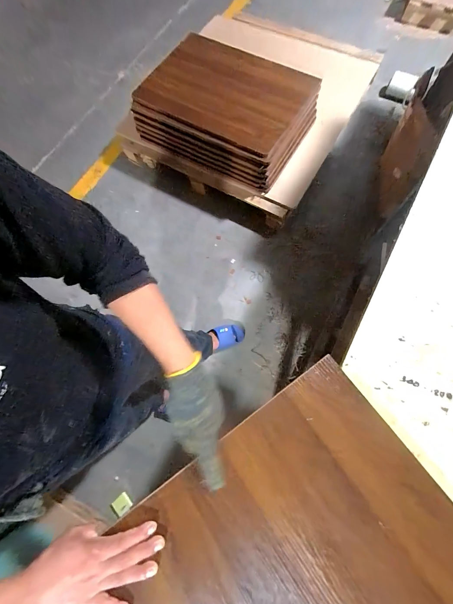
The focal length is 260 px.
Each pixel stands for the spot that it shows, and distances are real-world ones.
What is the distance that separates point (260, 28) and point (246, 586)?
2321mm

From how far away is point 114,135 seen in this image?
5.148 feet

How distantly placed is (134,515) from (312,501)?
0.26m

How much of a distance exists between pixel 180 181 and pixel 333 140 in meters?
0.98

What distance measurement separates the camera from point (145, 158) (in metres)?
1.51

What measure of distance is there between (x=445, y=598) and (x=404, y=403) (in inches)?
9.05

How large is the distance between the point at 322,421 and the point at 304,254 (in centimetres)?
108.5

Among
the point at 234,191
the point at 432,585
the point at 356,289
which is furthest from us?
the point at 234,191

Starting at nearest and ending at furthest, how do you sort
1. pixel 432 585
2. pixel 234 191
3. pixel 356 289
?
1. pixel 432 585
2. pixel 356 289
3. pixel 234 191

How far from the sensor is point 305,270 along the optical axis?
1328 millimetres

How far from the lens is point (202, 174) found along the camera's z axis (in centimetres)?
140.0

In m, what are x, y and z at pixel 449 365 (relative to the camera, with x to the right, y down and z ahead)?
(0.369, 0.104, 0.420)

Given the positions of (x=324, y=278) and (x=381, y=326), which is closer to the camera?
(x=381, y=326)

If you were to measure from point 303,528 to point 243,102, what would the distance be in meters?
1.55

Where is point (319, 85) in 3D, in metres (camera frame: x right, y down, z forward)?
(0.456, -1.060, 1.259)

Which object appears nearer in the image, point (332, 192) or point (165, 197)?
point (332, 192)

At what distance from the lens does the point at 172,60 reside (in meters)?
1.33

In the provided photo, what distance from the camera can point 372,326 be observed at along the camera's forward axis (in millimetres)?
449

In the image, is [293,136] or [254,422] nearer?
[254,422]

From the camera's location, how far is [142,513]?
382 mm

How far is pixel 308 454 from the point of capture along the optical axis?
0.38 metres

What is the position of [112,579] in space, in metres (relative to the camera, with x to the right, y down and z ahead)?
(-0.148, 0.361, 0.343)

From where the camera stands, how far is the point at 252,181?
1.29 meters
